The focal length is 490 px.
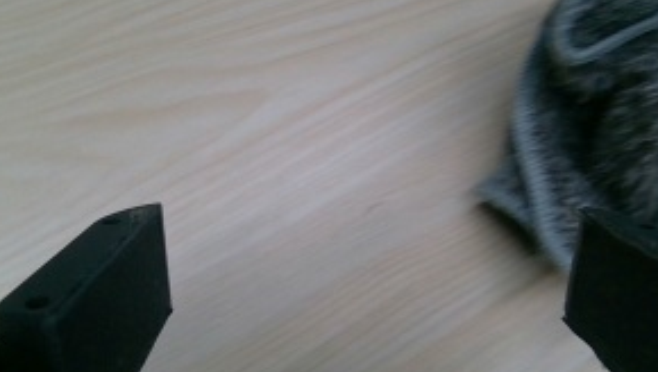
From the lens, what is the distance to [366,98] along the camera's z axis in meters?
0.187

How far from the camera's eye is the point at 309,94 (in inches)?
7.29

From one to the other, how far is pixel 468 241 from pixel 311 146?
6.2 centimetres

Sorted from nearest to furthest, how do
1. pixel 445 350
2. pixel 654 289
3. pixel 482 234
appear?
pixel 654 289
pixel 445 350
pixel 482 234

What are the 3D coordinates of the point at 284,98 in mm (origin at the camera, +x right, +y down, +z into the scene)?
(-16, -32, 182)

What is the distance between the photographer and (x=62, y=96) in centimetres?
17.1

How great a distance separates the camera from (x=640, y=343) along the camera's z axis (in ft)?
0.245

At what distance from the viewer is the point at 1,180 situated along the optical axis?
0.151 metres

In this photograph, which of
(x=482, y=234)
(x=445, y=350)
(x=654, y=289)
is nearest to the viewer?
(x=654, y=289)

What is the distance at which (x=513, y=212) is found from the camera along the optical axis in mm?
161

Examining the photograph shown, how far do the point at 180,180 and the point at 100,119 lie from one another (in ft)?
0.123

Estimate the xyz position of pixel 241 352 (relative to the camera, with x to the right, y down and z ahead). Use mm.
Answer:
(-24, 45, 132)

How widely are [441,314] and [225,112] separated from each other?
10.0cm

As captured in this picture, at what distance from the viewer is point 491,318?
0.477 ft

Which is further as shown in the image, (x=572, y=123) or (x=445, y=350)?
(x=572, y=123)

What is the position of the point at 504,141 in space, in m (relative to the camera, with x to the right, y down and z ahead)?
(0.065, -0.016, 0.184)

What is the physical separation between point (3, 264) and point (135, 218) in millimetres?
78

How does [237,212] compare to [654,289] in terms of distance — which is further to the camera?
[237,212]

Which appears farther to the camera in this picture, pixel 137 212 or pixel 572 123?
pixel 572 123

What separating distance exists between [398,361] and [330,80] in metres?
0.106

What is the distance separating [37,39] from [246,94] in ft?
0.268

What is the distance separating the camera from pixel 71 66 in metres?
0.178

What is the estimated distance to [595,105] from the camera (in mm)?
162
